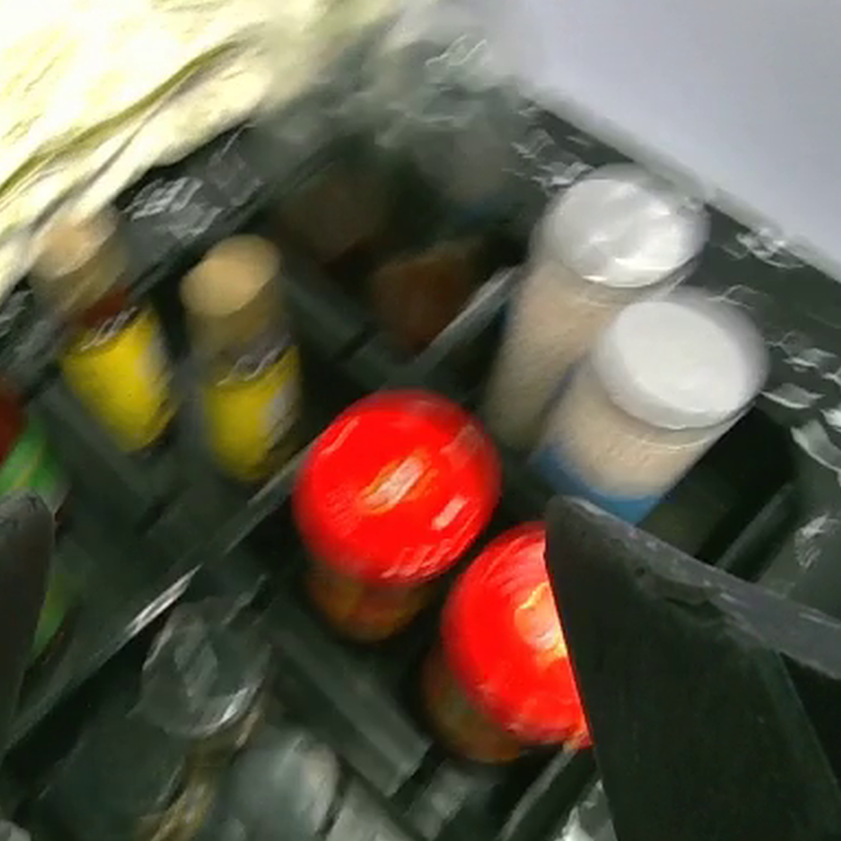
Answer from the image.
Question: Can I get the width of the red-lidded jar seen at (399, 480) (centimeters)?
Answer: 6.3

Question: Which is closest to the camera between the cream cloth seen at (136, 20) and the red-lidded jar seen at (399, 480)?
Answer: red-lidded jar

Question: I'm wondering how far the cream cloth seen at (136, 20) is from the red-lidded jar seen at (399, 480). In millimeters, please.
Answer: 447

